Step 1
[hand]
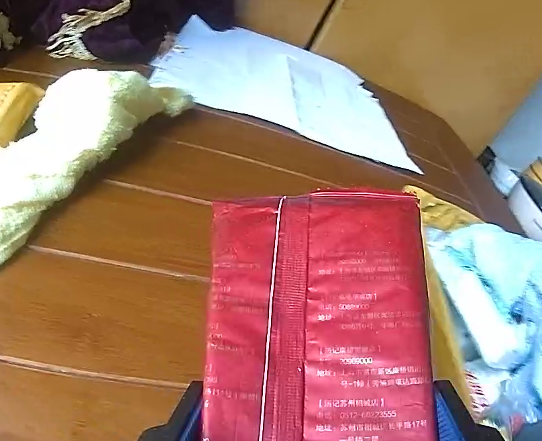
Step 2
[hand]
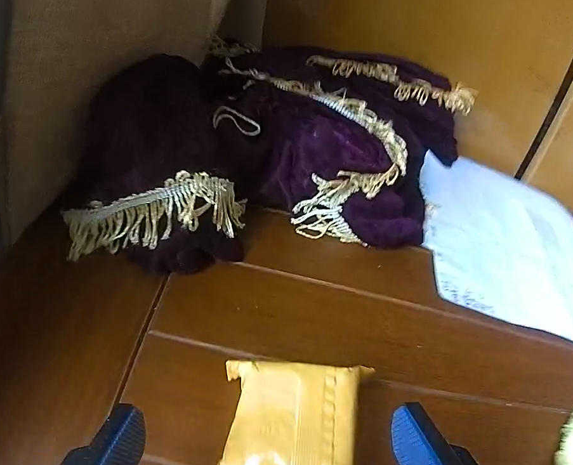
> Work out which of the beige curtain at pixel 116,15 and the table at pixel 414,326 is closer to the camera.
beige curtain
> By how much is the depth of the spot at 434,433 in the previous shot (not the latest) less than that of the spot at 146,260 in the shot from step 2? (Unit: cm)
12
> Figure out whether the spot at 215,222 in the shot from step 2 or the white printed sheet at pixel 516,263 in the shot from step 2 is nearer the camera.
spot at 215,222 in the shot from step 2
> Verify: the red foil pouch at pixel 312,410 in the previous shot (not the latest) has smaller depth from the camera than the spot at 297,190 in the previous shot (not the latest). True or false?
true
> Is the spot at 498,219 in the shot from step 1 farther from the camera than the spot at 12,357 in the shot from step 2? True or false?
true
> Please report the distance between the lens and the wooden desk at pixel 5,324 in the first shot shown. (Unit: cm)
16
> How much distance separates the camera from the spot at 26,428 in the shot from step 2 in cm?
13
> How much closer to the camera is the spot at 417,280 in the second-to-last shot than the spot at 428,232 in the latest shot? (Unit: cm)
19
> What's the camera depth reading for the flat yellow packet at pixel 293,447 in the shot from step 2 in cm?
13
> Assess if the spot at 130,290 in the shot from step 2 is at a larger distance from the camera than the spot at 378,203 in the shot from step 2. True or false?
false
